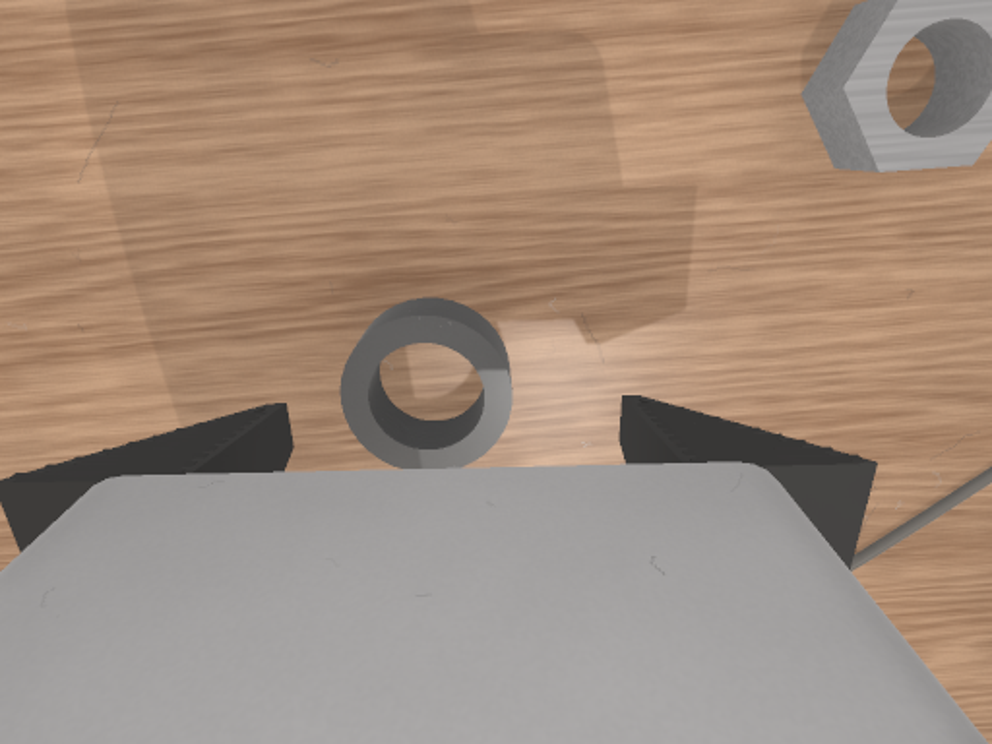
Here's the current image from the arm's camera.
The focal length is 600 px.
Operator: I need to know whether pixel (103, 119) is less than 2 inches from the hand's fingertips.
Robot: No
Operator: I need to know whether the roll of tape at (413, 433) is less than 0.7 inches from the hand's fingertips.
Robot: No
Operator: I need to know whether the nut at (861, 86) is less than 2 inches from the hand's fingertips.
Robot: No
Operator: I need to know whether pixel (820, 22) is less than 3 inches from the hand's fingertips.
Robot: No
Operator: I need to know whether pixel (405, 61) is less than 6 inches from the hand's fingertips.
Robot: Yes
